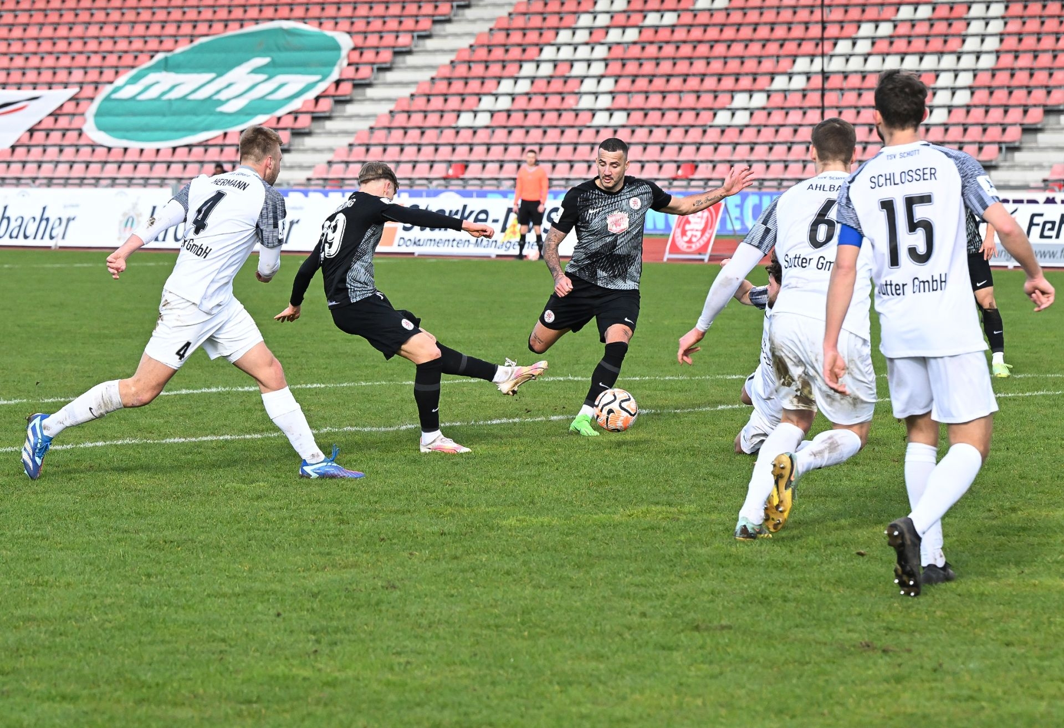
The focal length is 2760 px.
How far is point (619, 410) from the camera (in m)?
17.12
